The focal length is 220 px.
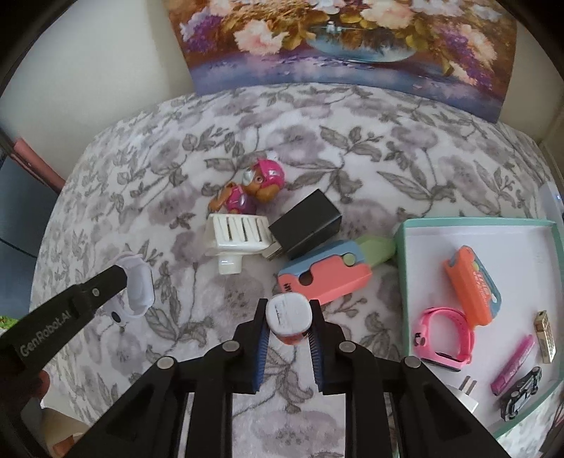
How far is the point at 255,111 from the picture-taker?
0.907ft

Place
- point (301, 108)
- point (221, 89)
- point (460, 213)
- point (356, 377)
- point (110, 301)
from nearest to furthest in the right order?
1. point (356, 377)
2. point (110, 301)
3. point (460, 213)
4. point (301, 108)
5. point (221, 89)

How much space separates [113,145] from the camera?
355 millimetres

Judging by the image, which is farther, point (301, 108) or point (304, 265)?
point (301, 108)

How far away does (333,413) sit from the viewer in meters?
0.141

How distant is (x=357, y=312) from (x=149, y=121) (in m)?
0.517

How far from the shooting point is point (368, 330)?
16.1cm

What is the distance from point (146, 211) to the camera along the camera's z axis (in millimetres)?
245

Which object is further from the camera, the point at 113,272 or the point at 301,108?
the point at 301,108

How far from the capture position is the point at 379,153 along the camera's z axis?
0.706ft

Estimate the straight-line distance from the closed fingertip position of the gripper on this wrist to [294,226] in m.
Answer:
0.062

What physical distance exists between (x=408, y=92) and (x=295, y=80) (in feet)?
0.641

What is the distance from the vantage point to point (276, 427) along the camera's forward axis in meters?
0.142

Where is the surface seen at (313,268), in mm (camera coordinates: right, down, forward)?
(21, 16, 167)

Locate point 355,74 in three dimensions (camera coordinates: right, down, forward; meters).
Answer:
(0.113, -0.281, 0.254)

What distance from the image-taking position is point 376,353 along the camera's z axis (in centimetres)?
15.3

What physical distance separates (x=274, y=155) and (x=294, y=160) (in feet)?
0.080

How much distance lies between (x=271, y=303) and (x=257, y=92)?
0.355 m

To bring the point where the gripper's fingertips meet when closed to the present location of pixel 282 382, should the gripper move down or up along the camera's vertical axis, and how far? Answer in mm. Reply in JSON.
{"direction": "down", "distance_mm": 77}

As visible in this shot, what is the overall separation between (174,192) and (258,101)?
0.194 metres

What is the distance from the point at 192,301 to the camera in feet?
0.637

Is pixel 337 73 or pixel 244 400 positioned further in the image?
pixel 337 73

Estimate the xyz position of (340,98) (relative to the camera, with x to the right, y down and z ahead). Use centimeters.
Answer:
(8.1, -22.4, 26.0)

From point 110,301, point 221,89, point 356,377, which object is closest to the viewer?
point 356,377

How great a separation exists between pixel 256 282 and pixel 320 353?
0.399 feet

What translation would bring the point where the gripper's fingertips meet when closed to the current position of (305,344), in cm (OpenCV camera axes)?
(1.5, 4.3, 3.7)

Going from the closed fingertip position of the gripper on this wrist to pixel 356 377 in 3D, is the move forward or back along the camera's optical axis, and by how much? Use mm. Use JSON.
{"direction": "back", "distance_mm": 69}
